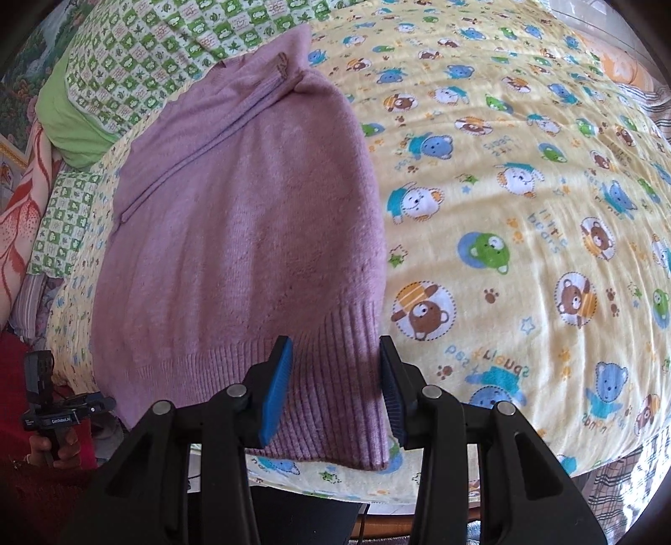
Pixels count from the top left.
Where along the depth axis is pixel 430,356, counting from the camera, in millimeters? Looks like 113 millimeters.
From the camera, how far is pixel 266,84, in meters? Looks like 0.266 meters.
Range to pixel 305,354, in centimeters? Roughly 12.1 centimeters from the viewpoint.
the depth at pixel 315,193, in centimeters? 17.5 centimeters from the camera.
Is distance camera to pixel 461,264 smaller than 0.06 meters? No
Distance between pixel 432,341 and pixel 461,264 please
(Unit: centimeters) Roughly 4.3 centimeters in a straight line.
